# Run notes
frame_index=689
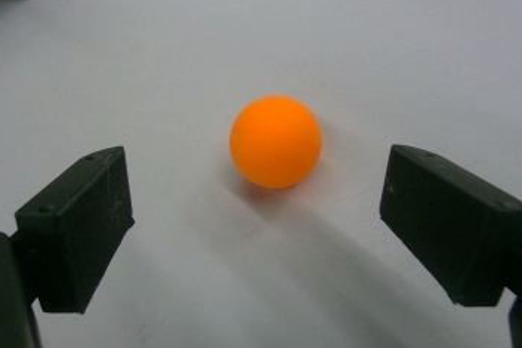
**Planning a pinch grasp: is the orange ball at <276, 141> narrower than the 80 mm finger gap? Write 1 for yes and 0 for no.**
1

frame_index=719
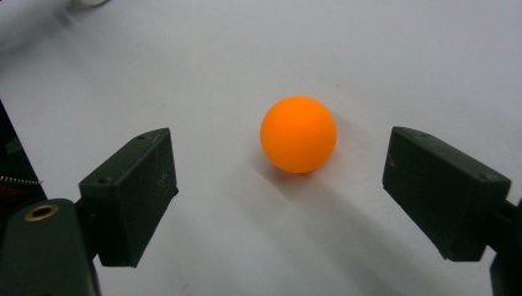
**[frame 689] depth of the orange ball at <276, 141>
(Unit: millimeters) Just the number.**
127

